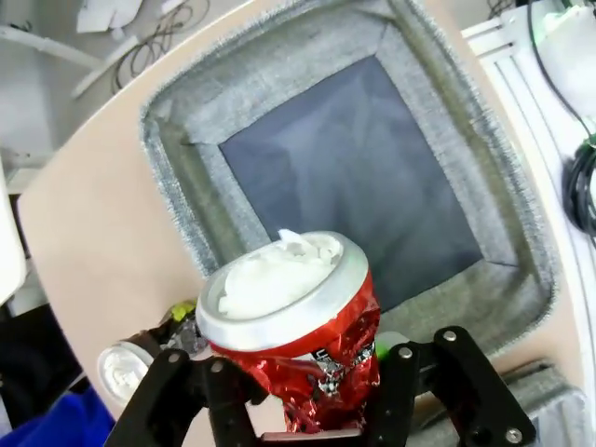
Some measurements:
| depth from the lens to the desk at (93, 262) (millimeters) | 351 |
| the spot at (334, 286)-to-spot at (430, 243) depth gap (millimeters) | 185 |
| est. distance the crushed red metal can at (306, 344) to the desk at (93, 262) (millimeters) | 364 |
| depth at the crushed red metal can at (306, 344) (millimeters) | 84 |
